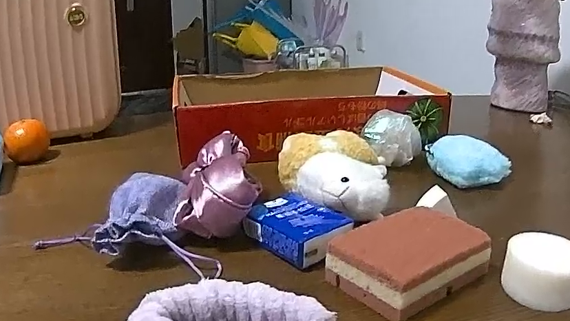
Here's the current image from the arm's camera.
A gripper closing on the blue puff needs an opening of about 82 mm.
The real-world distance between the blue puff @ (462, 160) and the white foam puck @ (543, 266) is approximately 210 mm.
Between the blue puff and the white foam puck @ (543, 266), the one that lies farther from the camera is the blue puff.
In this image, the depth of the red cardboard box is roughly 546 mm.
